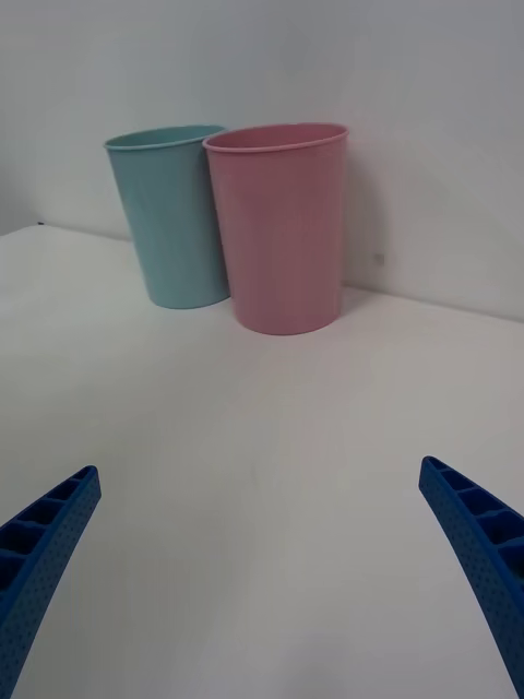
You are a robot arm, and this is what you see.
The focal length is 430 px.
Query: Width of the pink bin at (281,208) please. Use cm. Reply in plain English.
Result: Width-wise, the pink bin at (281,208) comes in at 14.3 centimetres.
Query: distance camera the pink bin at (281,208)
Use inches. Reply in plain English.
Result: In camera coordinates, the pink bin at (281,208) has a depth of 17.9 inches.
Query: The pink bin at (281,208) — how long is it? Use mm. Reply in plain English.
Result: The maximum extent of the pink bin at (281,208) is roughly 262 millimetres.
